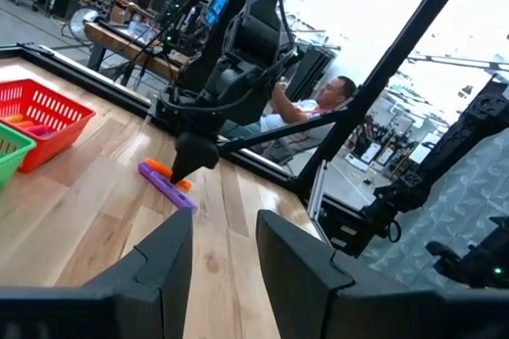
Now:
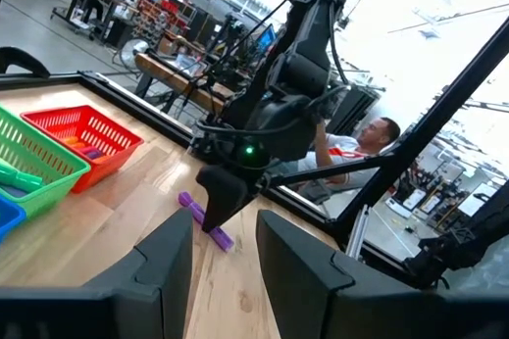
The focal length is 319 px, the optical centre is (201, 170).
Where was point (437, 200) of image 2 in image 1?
[391, 151]
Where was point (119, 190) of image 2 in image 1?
[73, 166]
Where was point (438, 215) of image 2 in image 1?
[392, 165]
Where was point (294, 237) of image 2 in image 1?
on the gripper
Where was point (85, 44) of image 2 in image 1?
[29, 16]
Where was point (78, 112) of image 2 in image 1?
[20, 86]
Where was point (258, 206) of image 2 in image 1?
[221, 170]
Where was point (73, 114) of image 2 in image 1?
[13, 89]
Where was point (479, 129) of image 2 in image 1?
[425, 82]
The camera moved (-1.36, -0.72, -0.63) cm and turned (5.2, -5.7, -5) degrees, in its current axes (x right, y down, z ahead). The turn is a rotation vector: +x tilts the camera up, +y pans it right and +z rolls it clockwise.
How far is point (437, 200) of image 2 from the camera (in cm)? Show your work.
Match in image 1: (391, 151)
Lens distortion: small
With the camera's turn undone = (391, 151) rotated by (-5.2, 5.7, 5) degrees = (437, 199)
Disparity in y = 199 - 200 = -1 px, too small to triangulate
Depth by eye ≈ 390.9 cm
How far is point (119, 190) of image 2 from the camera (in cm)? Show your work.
Match in image 1: (73, 166)
Lens distortion: small
With the camera's turn undone = (73, 166) rotated by (-5.2, 5.7, 5) degrees = (108, 185)
Disparity in x = 108 - 119 = -11 px
Pixels from centre = 108 - 201 = -93 px
Depth = (focal length * move right - pixels from centre * move ahead) / disparity = (319 * (-1.36) - (-93) * (-0.63)) / (-11) = (-433.84 - 58.59) / (-11) = -492.43 / (-11) = 44.8 cm
